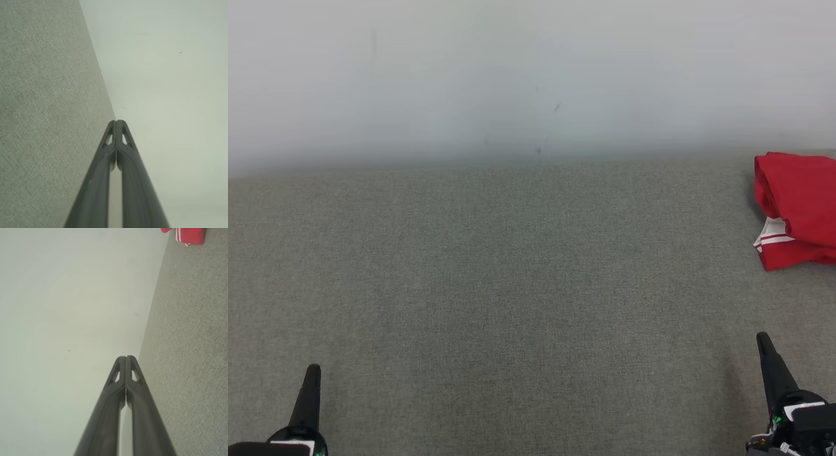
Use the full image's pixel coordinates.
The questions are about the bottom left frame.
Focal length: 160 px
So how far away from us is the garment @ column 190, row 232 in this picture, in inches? The camera is 8.5 inches from the garment @ column 190, row 232.
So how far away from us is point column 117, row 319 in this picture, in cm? The depth is 61.6 centimetres.
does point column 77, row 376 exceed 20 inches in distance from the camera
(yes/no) Yes
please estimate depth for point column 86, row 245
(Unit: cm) 53.0 centimetres, roughly.
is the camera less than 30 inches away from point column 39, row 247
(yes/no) Yes
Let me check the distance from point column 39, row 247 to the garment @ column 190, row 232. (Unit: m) Just about 0.461 metres.
